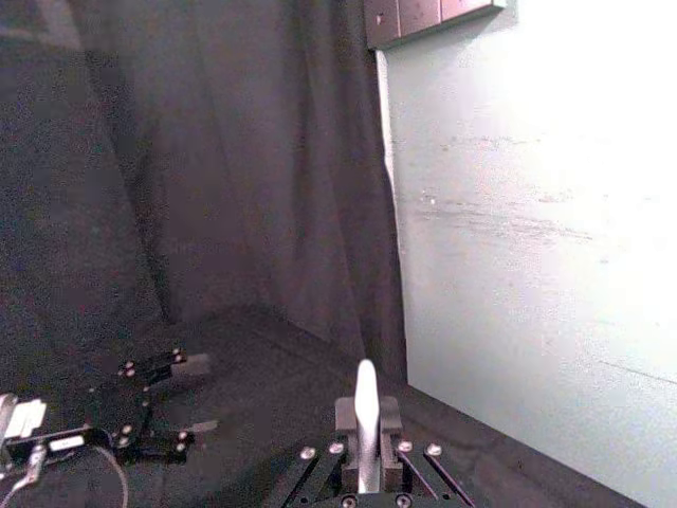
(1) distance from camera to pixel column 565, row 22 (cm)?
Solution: 56.2cm
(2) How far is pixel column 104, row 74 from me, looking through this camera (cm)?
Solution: 66.7cm
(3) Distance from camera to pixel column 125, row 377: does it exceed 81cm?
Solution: no
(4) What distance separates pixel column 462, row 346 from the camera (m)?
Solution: 0.844m
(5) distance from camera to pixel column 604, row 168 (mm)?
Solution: 568mm
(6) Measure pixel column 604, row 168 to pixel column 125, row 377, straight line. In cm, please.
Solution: 63.4cm
